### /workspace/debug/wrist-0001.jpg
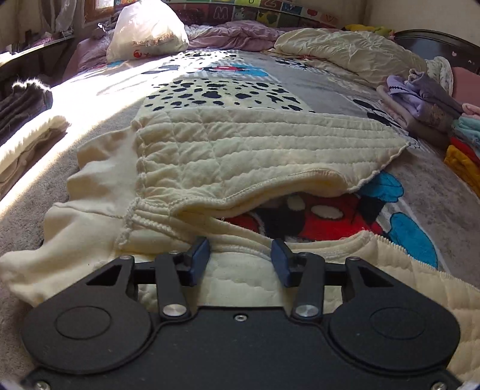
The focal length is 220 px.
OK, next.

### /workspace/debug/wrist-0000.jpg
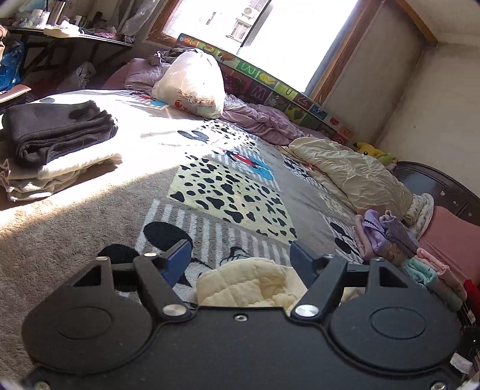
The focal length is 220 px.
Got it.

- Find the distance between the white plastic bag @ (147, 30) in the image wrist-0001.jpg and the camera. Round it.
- Roughly 75 centimeters.
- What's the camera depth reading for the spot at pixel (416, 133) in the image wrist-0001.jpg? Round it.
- I'd say 41 centimeters.
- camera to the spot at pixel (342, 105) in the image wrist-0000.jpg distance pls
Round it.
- Its depth is about 170 centimeters.
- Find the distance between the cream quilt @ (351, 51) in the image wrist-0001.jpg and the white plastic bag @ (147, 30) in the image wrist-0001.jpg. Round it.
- About 92 centimeters.
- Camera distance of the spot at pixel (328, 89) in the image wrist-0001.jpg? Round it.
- 59 centimeters.
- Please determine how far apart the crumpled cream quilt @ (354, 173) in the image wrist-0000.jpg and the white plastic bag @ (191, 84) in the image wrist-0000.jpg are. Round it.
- Roughly 93 centimeters.
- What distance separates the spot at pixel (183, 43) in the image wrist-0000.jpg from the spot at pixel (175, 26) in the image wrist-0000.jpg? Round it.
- Estimated: 23 centimeters.
